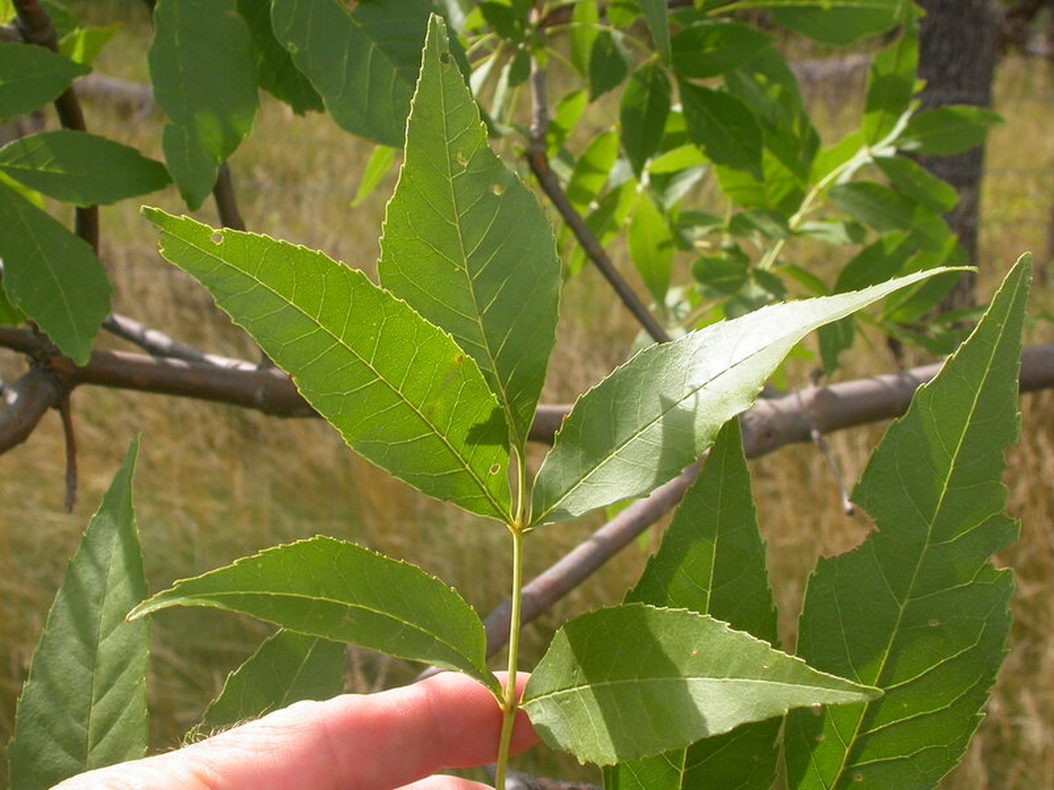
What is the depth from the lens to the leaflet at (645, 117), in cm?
106.0
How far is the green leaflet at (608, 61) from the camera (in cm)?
106.0
